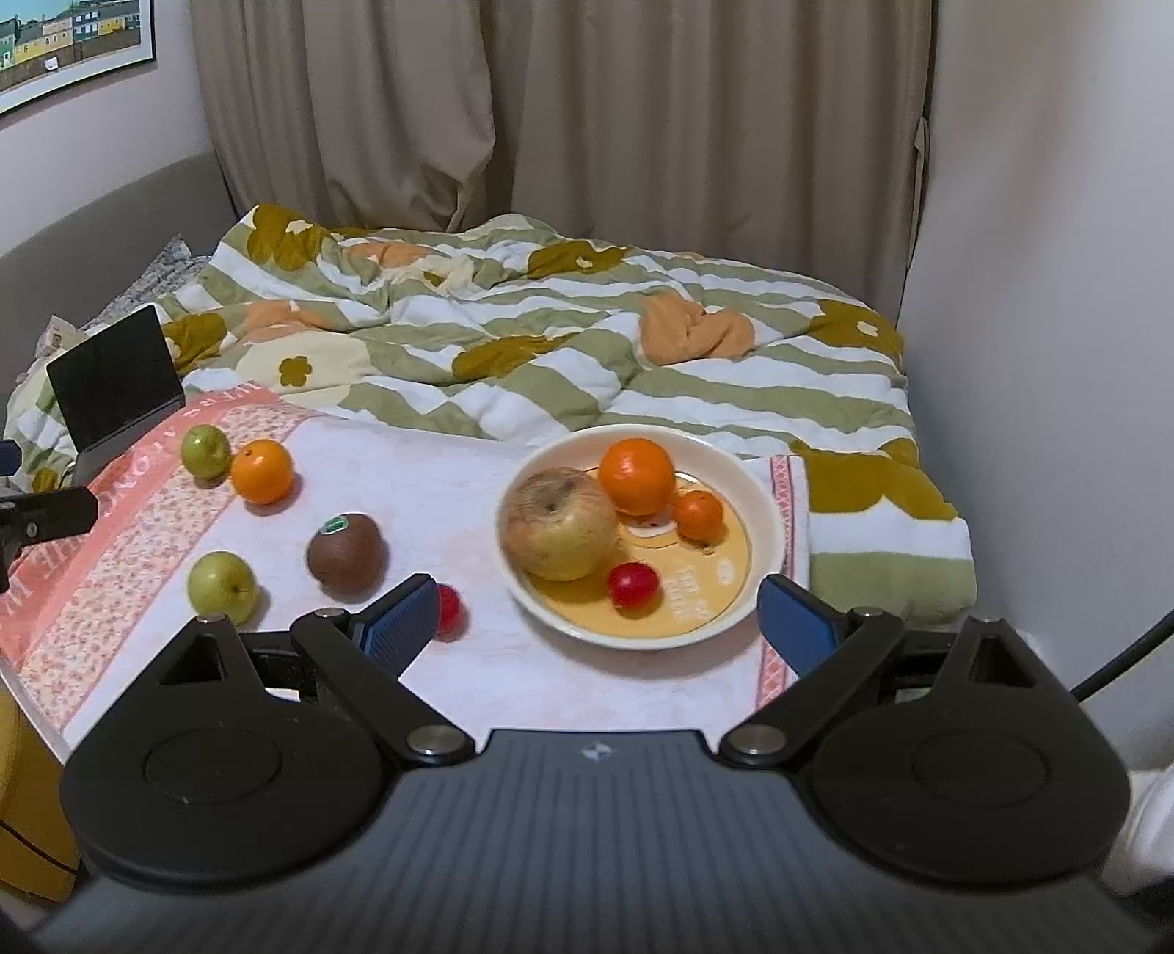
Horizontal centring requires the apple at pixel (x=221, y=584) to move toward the right.
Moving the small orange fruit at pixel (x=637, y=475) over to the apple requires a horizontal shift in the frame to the left.
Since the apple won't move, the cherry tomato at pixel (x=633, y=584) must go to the left in the image to meet it.
